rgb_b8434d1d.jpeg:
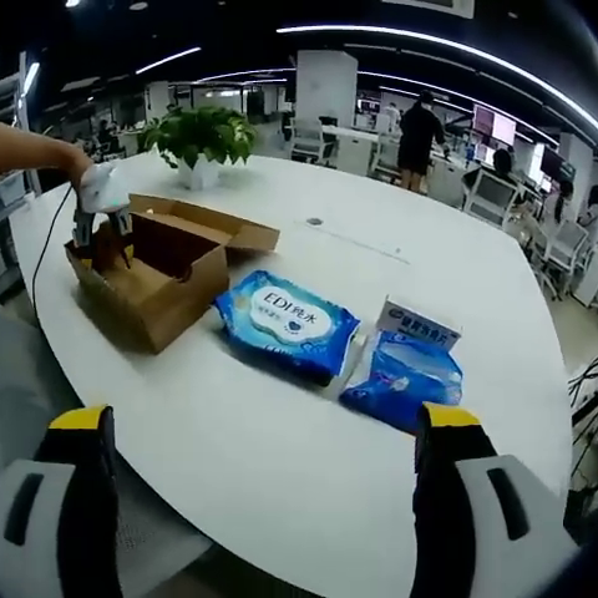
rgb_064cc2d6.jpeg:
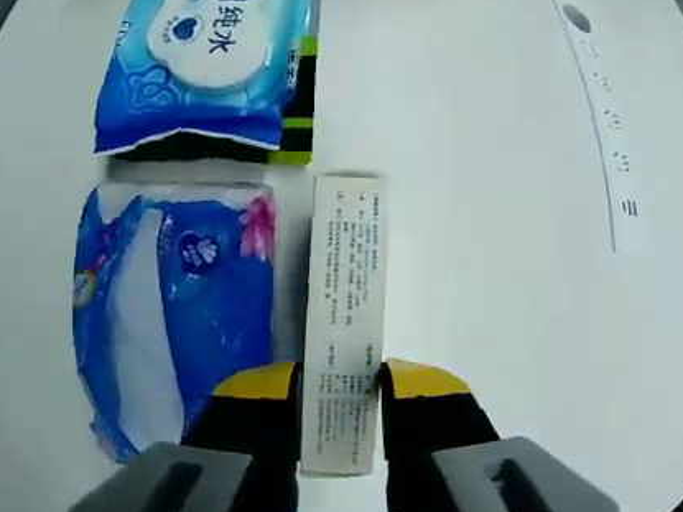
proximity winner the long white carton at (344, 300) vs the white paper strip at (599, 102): long white carton
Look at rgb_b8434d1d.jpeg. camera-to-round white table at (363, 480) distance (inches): 7.9
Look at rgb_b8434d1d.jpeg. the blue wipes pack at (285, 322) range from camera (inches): 12.7
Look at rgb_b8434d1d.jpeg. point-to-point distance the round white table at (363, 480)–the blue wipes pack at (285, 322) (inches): 8.2
